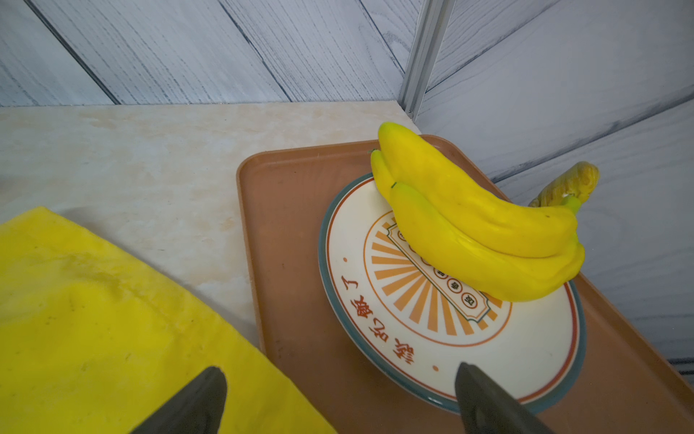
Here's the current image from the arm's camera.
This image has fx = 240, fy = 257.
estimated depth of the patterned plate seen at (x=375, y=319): 16 centimeters
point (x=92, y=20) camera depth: 26 centimeters
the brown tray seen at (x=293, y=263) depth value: 19 centimeters
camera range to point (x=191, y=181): 23 centimeters
